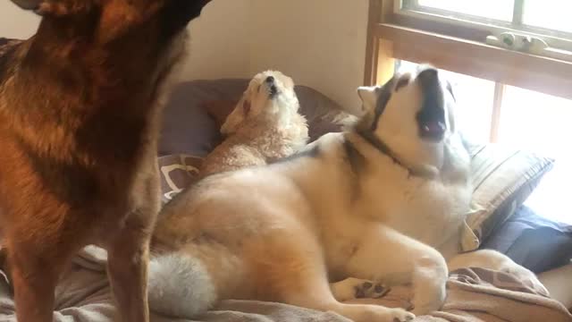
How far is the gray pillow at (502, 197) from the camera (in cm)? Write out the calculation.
Edge pixels: (475, 141), (475, 249)
Real size ≈ 31.4 cm
Size in the image = 249 - 141 = 108 px
Focal length ≈ 770 px
Distance = focal length * real size / size in the image = 770 * 31.4 / 108 = 223.9 cm
